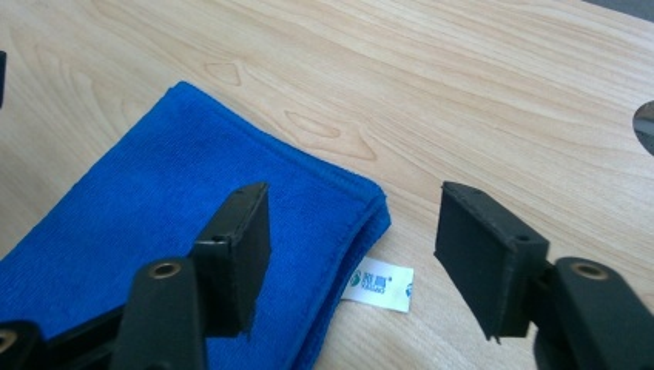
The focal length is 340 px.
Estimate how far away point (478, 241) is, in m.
0.079
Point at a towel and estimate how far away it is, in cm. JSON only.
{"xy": [153, 193], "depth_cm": 17.7}
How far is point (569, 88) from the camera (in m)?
0.200
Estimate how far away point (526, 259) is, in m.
0.069
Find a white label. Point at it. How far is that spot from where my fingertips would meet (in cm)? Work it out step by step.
Where the fingertips would meet: pixel (352, 204), depth ≈ 11.2 cm
White label: pixel (377, 285), depth ≈ 15.5 cm
Forward = object depth - fingertip depth = 15.5 - 11.2 = 4.3 cm
Right of the fingertips ≈ 1.5 cm
Down from the fingertips ≈ 4.0 cm
Straight-line distance = √(forward² + right² + down²) = √(4.3² + 1.5² + 4.0²) = 6.1 cm
